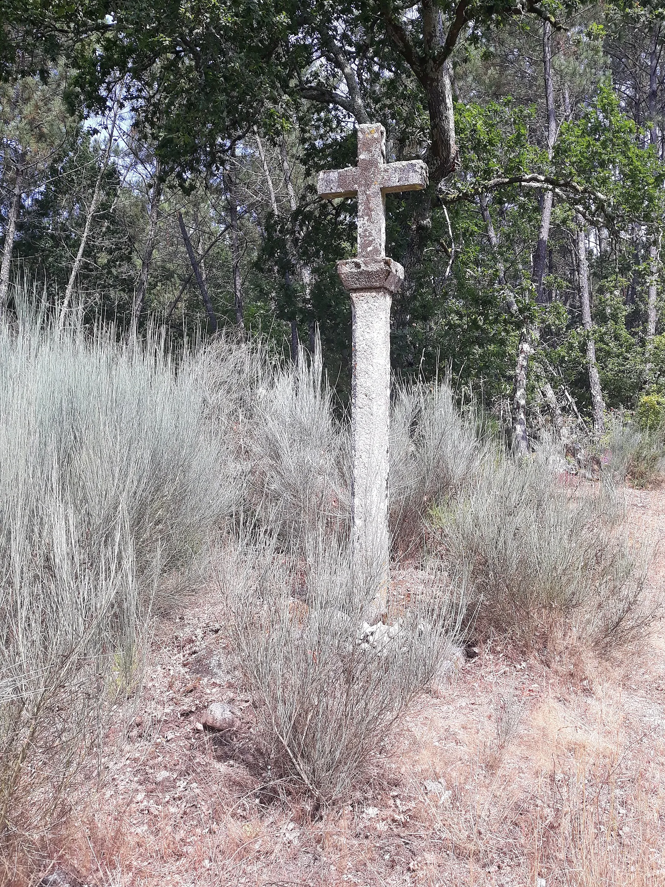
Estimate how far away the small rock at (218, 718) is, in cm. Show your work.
Opposite edges: (201, 721), (239, 721)
Physical span ≈ 14.8 cm
Apparent span = 239 - 201 = 38 px
Focal length ≈ 680 px
Distance from the camera = focal length * physical span / apparent span = 680 * 14.8 / 38 = 264.8 cm
